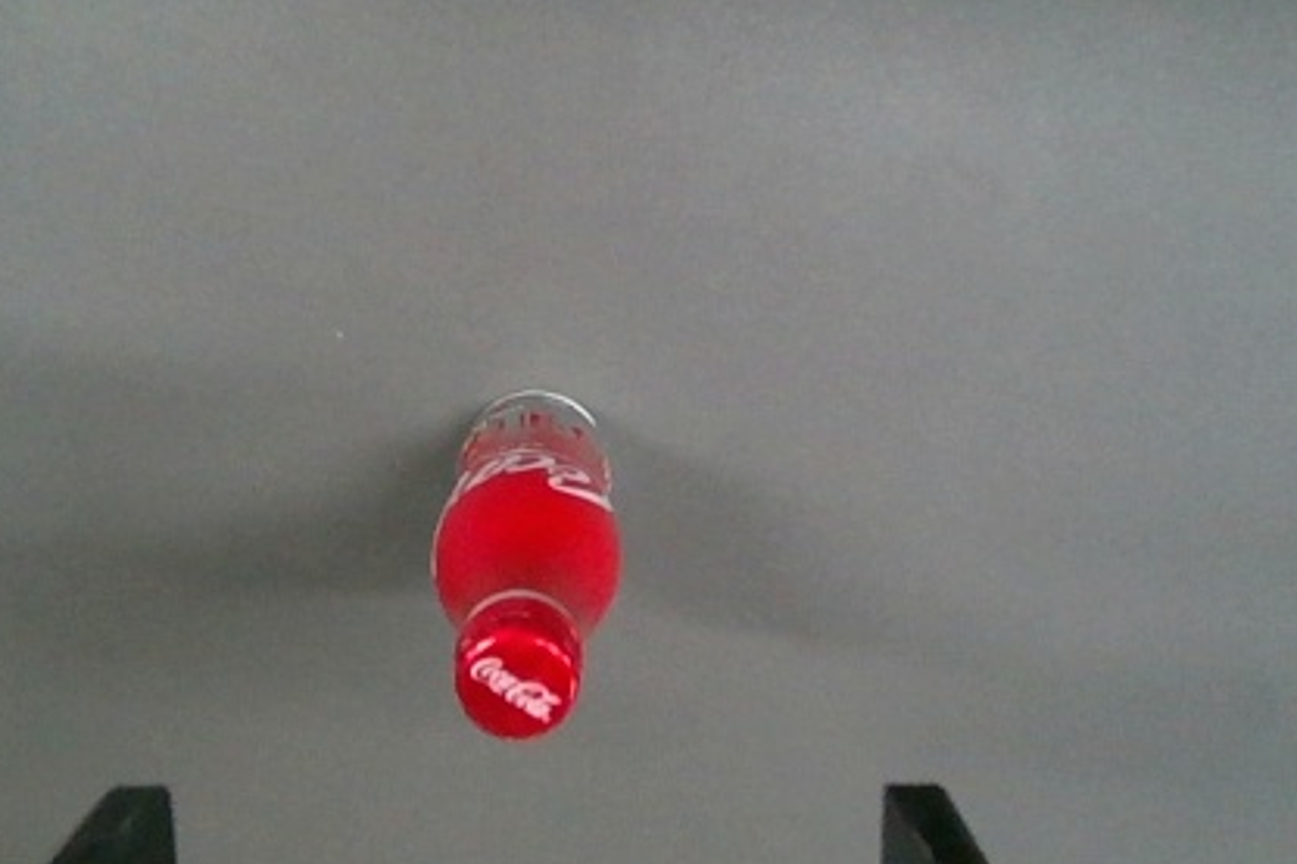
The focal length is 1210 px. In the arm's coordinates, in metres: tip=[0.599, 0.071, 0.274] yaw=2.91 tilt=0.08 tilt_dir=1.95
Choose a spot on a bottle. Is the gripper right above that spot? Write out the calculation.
Bottle: at (525, 550)
Going straight down, the gripper lands at: (530, 466)
Error right in the image ≈ -0.001 m
Error up in the image ≈ -0.012 m
Image right, in the arm's axes = (cos(yaw), sin(yaw)) = (cos(2.91), sin(2.91)) = (-0.973, 0.230)
Image up, in the arm's axes = (-sin(yaw), cos(yaw)) = (-0.230, -0.973)
Move = error right × image right + error up × image up = -0.001 × (-0.973, 0.230) + (-0.012) × (-0.230, -0.973) = (0.004, 0.011) m
Target = tip + move = (0.599, 0.071) + (0.004, 0.011) = (0.603, 0.082) m
Length of the move = √(0.004² + 0.011²) = 0.012 m
Lined up (within 0.02 m)? 0.012 < 0.02, so yes
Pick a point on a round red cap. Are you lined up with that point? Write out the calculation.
Round red cap: at (519, 672)
Going straight down, the gripper lands at: (530, 466)
Error right in the image ≈ -0.003 m
Error up in the image ≈ -0.023 m
Image right, in the arm's axes = (cos(yaw), sin(yaw)) = (cos(2.91), sin(2.91)) = (-0.973, 0.230)
Image up, in the arm's axes = (-sin(yaw), cos(yaw)) = (-0.230, -0.973)
Move = error right × image right + error up × image up = -0.003 × (-0.973, 0.230) + (-0.023) × (-0.230, -0.973) = (0.008, 0.022) m
Target = tip + move = (0.599, 0.071) + (0.008, 0.022) = (0.607, 0.093) m
Length of the move = √(0.008² + 0.022²) = 0.023 m
Lined up (within 0.02 m)? 0.023 ≥ 0.02, so no
